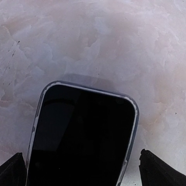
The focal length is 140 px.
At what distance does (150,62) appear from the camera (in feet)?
0.43

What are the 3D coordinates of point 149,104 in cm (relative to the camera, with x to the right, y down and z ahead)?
(5.4, 1.1, 12.4)

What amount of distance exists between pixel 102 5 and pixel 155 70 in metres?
0.10

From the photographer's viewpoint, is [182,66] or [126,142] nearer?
[126,142]

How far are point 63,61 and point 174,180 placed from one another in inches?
5.03

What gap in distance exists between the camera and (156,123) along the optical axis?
122 mm

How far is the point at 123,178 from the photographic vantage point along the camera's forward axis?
0.366 feet

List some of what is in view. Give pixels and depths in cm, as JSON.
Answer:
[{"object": "dark phone", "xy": [82, 140], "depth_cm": 9.9}]

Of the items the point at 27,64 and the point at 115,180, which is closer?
the point at 115,180

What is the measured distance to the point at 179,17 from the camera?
147mm

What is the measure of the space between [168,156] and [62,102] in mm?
118

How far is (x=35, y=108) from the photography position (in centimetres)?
11.7

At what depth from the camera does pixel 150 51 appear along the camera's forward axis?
0.13 metres

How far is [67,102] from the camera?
0.335ft

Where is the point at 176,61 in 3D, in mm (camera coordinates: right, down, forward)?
(97, -35, 135)

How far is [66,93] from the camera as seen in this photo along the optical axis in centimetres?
10.3

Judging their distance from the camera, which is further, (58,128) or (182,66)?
(182,66)

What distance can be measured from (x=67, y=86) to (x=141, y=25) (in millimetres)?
111
